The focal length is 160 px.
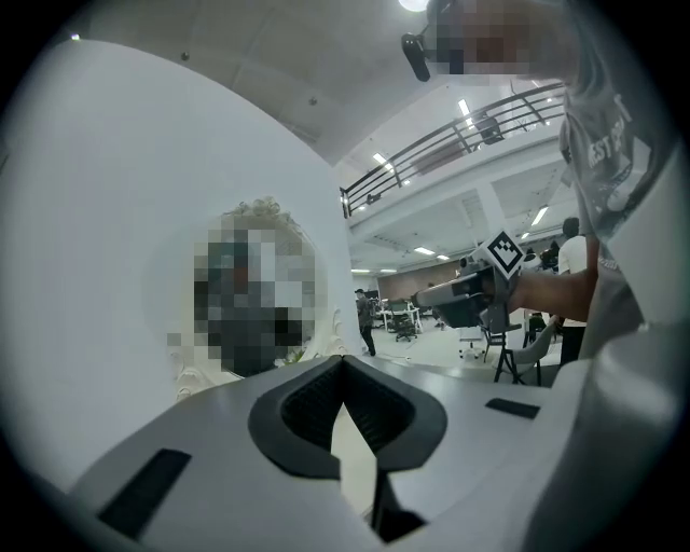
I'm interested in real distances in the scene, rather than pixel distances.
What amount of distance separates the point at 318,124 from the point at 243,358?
498.9 centimetres

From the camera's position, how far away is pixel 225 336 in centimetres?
42.8

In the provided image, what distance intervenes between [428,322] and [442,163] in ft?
15.534

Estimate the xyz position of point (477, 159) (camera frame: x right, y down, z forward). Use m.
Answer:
(1.755, -1.529, 1.503)

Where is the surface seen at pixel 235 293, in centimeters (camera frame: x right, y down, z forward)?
(-35.4, 6.2, 47.6)

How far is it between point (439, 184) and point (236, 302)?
2736mm

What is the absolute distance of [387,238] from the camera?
3.963 m

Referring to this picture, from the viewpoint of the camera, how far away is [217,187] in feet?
1.429

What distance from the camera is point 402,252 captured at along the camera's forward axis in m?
4.572

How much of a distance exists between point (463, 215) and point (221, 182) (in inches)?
145.09

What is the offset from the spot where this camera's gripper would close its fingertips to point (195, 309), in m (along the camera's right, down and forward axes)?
(-0.437, 0.049, 0.261)

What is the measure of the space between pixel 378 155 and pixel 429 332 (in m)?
5.429

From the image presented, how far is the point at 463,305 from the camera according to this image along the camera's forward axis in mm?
235

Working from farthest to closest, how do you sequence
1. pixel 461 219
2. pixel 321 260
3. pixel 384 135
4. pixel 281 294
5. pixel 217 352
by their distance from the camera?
pixel 384 135 > pixel 461 219 > pixel 321 260 > pixel 281 294 > pixel 217 352

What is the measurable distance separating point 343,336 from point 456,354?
335.7cm

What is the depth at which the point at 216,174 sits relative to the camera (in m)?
0.436

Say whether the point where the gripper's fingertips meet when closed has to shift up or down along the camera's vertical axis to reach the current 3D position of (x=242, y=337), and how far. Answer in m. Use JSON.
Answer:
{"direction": "down", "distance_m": 0.154}

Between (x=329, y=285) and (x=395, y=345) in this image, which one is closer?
(x=329, y=285)

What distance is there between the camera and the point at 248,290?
50.8cm

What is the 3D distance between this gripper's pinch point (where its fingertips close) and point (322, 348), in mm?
551

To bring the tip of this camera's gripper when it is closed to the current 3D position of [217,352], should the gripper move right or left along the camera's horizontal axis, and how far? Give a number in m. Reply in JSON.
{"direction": "left", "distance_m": 0.390}

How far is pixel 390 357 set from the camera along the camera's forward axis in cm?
333.0

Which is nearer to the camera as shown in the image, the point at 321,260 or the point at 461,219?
the point at 321,260

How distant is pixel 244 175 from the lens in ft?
1.664

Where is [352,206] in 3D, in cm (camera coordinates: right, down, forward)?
(19.4, -158.4, 358.1)

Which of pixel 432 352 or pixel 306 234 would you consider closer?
pixel 306 234

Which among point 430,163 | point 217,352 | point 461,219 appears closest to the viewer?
point 217,352
